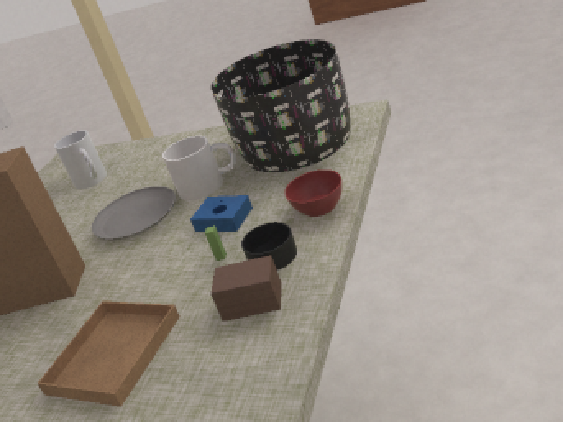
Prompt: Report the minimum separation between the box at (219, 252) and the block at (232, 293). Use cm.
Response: 7.9 centimeters

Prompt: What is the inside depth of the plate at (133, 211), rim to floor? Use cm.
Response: 1.1 centimeters

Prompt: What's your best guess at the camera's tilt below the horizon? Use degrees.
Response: 31 degrees

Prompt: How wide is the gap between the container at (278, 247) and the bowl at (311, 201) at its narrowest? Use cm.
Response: 4.1 centimeters

